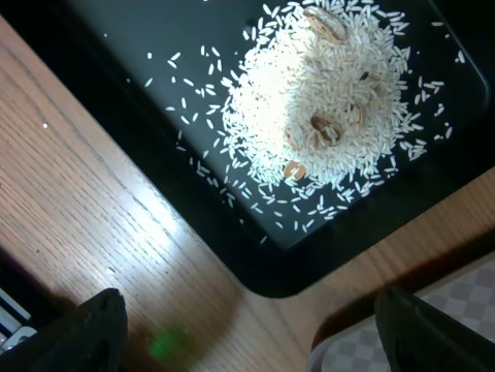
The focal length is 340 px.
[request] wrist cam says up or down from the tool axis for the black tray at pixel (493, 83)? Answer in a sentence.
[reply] From the wrist cam's viewpoint, getting the tool on the black tray at pixel (493, 83) means going up.
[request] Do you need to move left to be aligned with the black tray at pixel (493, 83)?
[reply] No
